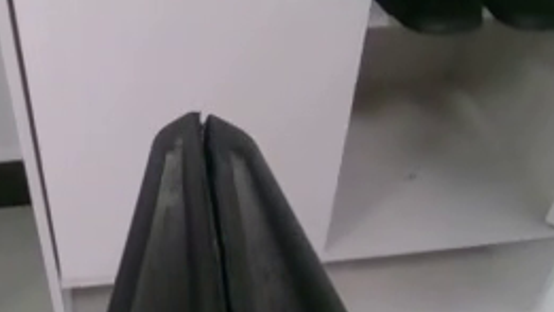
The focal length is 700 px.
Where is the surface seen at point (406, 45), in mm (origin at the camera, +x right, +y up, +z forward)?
(130, 114, 756)

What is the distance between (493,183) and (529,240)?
0.203 feet

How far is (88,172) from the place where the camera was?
1.544ft

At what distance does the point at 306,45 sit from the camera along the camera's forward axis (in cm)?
45.1

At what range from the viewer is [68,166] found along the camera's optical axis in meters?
0.463

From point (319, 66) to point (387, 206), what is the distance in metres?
0.206

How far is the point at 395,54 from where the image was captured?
0.758 m

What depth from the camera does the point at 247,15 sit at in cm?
42.6

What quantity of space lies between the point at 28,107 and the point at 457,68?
484 mm

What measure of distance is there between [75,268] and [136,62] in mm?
190

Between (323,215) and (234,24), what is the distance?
0.616 feet

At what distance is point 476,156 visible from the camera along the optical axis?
0.682 m

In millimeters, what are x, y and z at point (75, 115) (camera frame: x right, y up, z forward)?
(-131, 26, 438)

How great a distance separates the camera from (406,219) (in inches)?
24.36

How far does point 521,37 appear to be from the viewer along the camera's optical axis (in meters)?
0.656

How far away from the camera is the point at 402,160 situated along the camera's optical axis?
26.68 inches

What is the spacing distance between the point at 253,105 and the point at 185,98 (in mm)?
47

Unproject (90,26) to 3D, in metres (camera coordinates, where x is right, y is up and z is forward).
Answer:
(-0.111, 0.078, 0.403)
